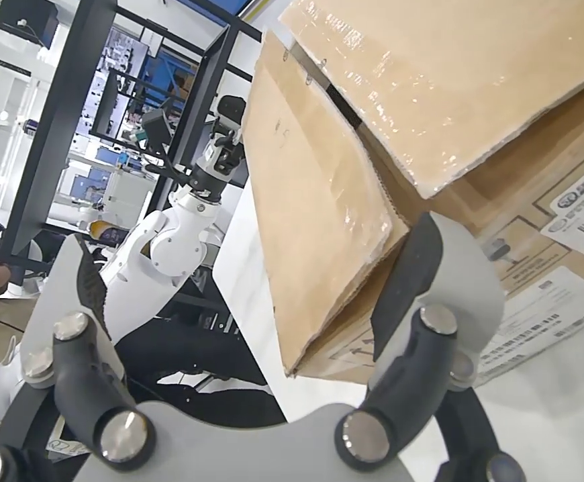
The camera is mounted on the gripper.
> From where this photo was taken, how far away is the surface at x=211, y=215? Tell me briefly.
The range from the camera to the surface at x=211, y=215 is 0.462 m.
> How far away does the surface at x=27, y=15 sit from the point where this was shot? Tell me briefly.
The surface at x=27, y=15 appears at a camera distance of 3.078 m.
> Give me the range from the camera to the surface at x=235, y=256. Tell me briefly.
From the viewpoint of this photo, the surface at x=235, y=256 is 0.707 m away.
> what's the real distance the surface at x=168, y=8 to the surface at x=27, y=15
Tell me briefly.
The surface at x=168, y=8 and the surface at x=27, y=15 sit about 1.634 m from each other.
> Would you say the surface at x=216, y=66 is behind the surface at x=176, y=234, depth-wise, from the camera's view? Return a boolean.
true
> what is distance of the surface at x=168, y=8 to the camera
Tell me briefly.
The surface at x=168, y=8 has a depth from the camera of 3.314 m.
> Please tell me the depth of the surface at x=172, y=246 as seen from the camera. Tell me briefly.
In this image, the depth of the surface at x=172, y=246 is roughly 0.455 m.
